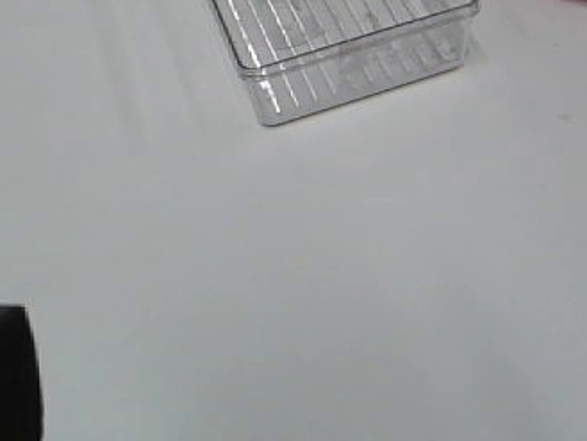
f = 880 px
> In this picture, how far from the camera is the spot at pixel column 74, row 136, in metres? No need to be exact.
0.48
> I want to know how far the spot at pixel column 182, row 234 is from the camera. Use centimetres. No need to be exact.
44
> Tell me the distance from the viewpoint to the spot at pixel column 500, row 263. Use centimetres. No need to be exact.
41
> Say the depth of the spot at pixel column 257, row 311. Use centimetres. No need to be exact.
41
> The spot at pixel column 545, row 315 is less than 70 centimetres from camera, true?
Yes.
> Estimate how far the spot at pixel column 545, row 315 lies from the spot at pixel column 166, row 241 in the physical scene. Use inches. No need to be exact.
7
